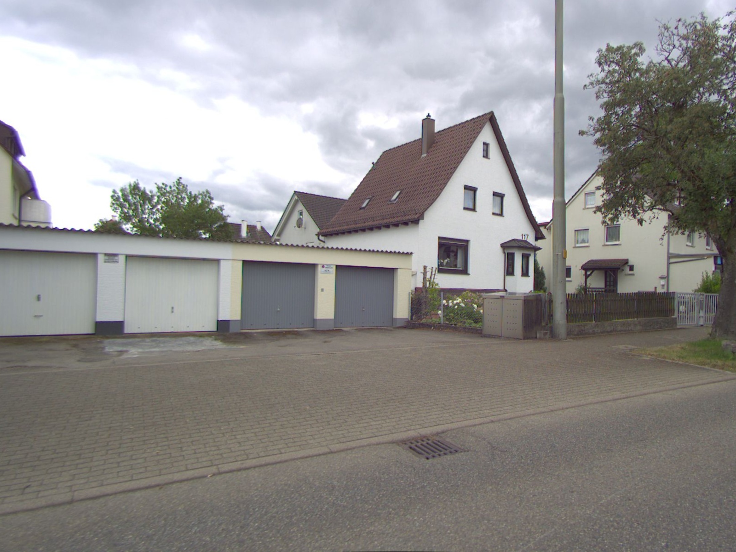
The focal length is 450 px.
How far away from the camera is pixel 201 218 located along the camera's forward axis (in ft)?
107

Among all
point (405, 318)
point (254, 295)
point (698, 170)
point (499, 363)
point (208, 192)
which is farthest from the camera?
point (208, 192)

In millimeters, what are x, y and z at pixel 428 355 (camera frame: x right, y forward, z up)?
(1163, 8674, -1472)

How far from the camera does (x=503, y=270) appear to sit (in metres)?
23.7

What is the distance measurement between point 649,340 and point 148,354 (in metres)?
11.6

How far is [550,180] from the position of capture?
39.0ft

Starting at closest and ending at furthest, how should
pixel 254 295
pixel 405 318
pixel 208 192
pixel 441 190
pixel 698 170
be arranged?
pixel 698 170 < pixel 254 295 < pixel 405 318 < pixel 441 190 < pixel 208 192

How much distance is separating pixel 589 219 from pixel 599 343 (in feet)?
80.3

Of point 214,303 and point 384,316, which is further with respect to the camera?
point 384,316

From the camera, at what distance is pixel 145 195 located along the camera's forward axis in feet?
156

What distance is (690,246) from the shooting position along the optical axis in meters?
29.8

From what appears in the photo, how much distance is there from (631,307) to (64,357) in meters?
14.9

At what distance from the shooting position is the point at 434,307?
681 inches

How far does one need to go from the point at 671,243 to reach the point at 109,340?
31.2m

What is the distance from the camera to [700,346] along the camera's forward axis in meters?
9.84

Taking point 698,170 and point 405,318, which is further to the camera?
point 405,318

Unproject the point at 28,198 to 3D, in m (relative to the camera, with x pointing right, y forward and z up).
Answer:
(-17.11, 24.19, 3.77)

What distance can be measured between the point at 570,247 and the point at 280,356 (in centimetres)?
3013

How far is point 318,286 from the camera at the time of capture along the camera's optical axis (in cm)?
1541

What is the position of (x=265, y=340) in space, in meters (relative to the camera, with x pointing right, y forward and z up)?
(-2.70, 12.22, -1.63)

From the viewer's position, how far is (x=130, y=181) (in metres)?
46.4

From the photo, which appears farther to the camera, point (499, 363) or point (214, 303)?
point (214, 303)

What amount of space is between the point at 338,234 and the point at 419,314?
10048mm
